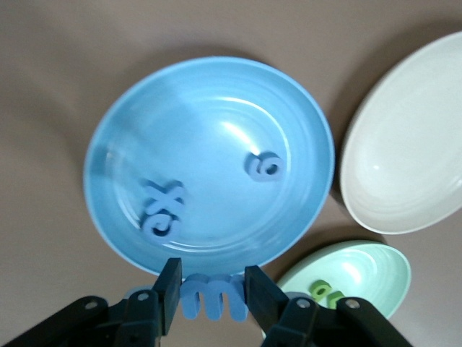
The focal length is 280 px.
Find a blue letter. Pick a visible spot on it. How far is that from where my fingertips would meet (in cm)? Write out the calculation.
Where the fingertips would meet: pixel (215, 282), depth: about 16.4 cm
Blue letter: pixel (214, 295), depth: about 14.5 cm
Forward = object depth - fingertip depth = 14.5 - 16.4 = -1.9 cm
Right of the fingertips: about 0.0 cm
Down from the fingertips: about -0.1 cm
Distance = sqrt(forward^2 + right^2 + down^2) = sqrt((-1.9)^2 + 0.0^2 + (-0.1)^2) = 1.9 cm
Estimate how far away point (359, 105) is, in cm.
24.6
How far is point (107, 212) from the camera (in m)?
0.214
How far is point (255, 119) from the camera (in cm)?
22.4
